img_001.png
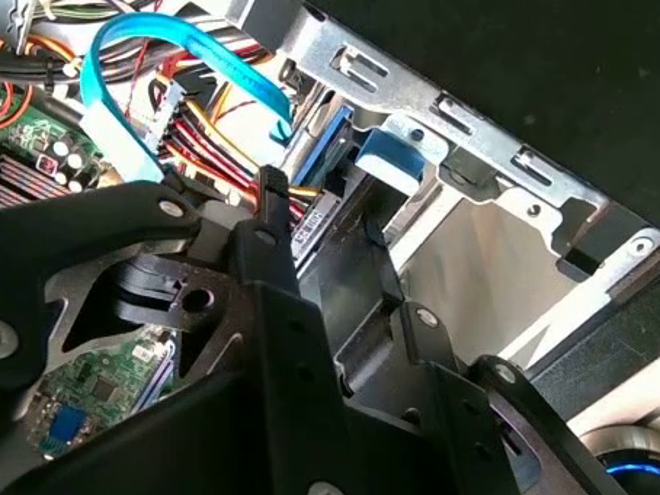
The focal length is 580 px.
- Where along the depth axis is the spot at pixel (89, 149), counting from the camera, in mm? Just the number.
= 307
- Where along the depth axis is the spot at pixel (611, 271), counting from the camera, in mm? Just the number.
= 147
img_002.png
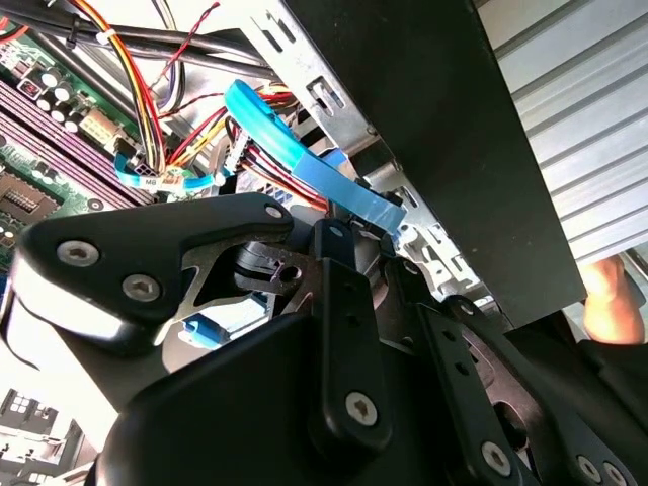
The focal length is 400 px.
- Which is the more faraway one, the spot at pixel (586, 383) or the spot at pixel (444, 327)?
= spot at pixel (586, 383)
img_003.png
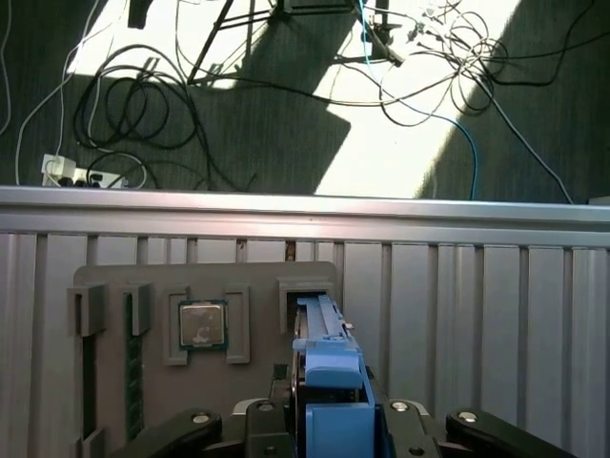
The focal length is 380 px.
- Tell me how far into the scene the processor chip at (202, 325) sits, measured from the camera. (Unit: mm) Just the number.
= 284
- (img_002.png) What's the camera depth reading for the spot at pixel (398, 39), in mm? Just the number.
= 96
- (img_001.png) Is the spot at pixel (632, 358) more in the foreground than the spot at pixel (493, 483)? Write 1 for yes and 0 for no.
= 0
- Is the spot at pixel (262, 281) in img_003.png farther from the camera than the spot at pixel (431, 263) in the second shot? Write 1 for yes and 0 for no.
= 1
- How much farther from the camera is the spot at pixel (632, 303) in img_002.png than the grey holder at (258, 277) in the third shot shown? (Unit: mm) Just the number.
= 316
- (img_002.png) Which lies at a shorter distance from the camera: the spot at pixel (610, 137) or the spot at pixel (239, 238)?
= spot at pixel (239, 238)
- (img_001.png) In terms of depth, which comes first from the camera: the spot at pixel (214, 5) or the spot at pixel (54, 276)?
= spot at pixel (54, 276)
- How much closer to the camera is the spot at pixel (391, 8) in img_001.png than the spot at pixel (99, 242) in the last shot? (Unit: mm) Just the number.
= 189
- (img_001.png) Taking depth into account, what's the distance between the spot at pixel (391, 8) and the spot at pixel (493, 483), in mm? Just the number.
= 86
